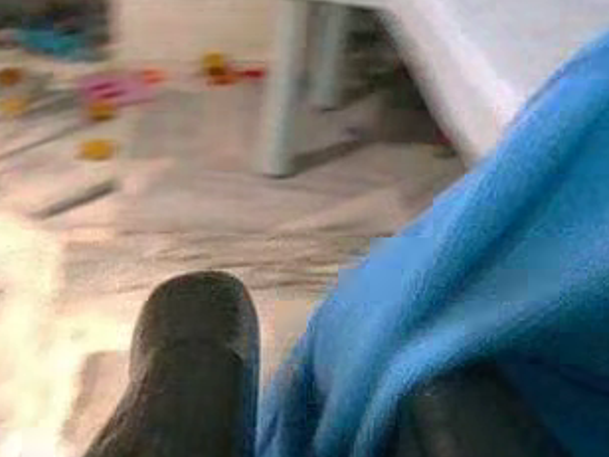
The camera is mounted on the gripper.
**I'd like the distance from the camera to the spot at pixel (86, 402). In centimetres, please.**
Approximately 119.8 cm.

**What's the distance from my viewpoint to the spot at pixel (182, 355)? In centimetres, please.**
Approximately 7.7 cm.

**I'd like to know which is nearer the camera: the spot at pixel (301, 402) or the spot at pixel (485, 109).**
The spot at pixel (301, 402).

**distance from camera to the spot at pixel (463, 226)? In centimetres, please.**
Approximately 7.8 cm.

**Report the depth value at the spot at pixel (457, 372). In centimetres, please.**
Approximately 7.2 cm.

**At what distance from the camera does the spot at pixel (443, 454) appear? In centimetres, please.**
Approximately 6.5 cm.

